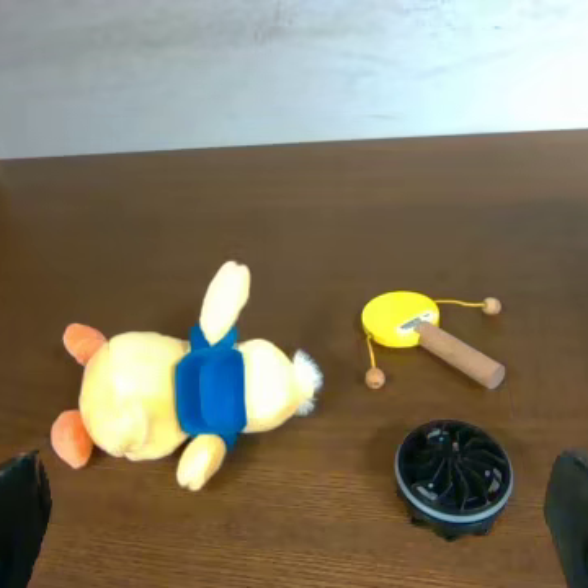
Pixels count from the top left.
which direction does the plush have to move sideways to be centered in the pic?
A: right B: left
Answer: A
Can you tell me which way the gripper should slide sideways to avoid the yellow disc?
A: left B: right
Answer: A
Would advancing the gripper 9.3 cm along its pointing direction carry the fingertips beyond the point level with the plush?
A: No B: Yes
Answer: A
